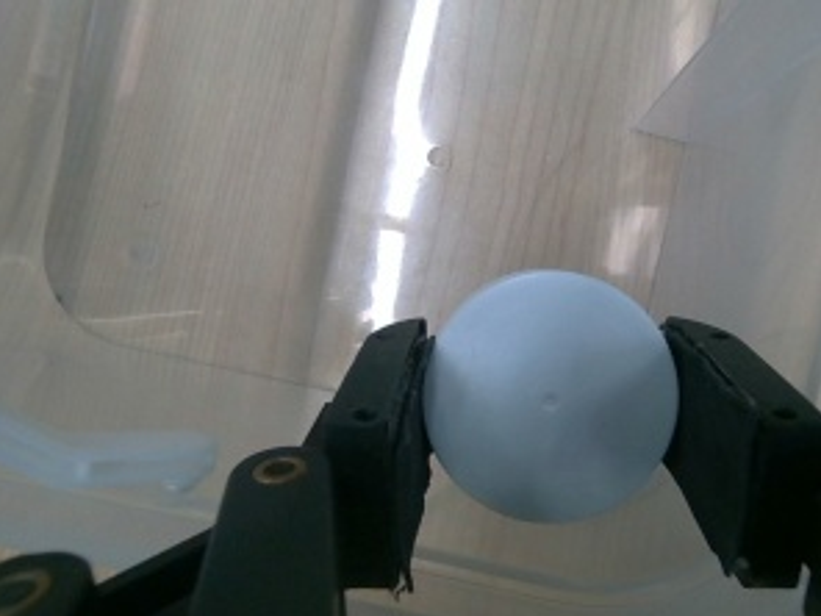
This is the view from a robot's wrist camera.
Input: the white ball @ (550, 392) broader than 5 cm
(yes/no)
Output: no
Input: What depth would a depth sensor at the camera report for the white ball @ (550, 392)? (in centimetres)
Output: Somewhere near 8.2 cm.
